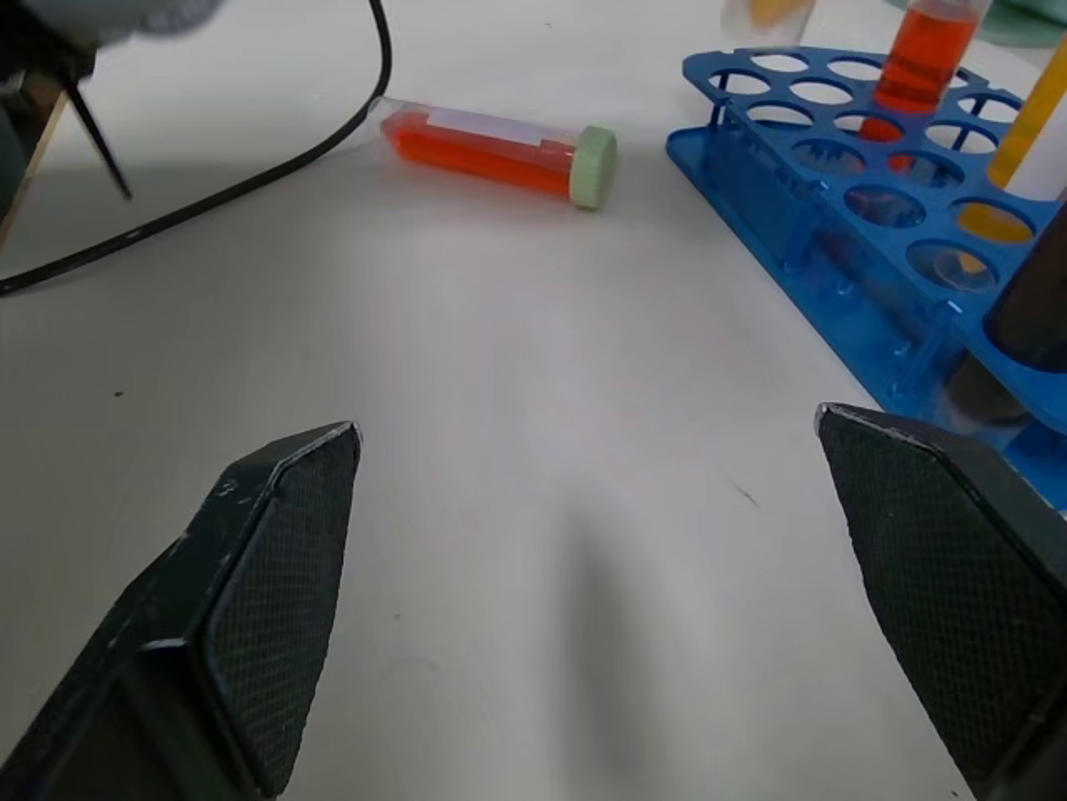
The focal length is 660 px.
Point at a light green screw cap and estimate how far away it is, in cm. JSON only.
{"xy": [597, 149], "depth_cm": 27.5}
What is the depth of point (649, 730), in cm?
14.2
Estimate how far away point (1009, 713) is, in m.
0.063
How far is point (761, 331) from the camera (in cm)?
24.1
